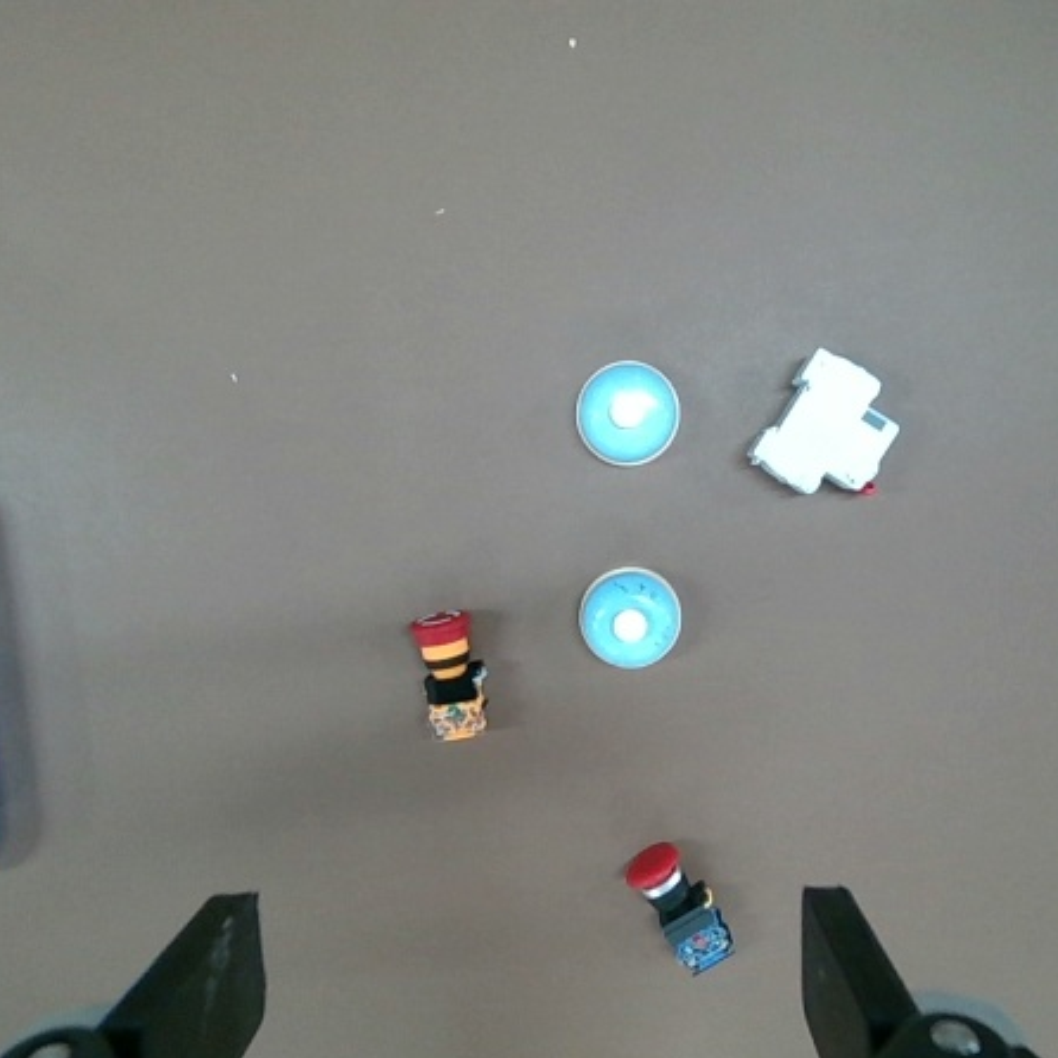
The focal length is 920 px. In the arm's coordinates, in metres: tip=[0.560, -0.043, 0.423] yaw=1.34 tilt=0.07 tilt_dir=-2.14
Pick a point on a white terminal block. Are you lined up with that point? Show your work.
White terminal block: at (831, 437)
Spot straight below the gripper: (608, 608)
Gap right in the picture ≈ 0.133 m
Gap up in the picture ≈ 0.102 m
Picture right, in the arm's axes = (cos(yaw), sin(yaw)) = (cos(1.34), sin(1.34)) = (0.229, 0.973)
Picture up, in the arm's axes = (-sin(yaw), cos(yaw)) = (-0.973, 0.229)
Move = gap right × picture right + gap up × picture up = 0.133 × (0.229, 0.973) + 0.102 × (-0.973, 0.229) = (-0.069, 0.153) m
New position = tip + move = (0.560, -0.043) + (-0.069, 0.153) = (0.491, 0.110) m
Length of the move = √((-0.069)² + 0.153²) = 0.168 m
Lined up (within 0.02 m)? 0.168 ≥ 0.02, so no
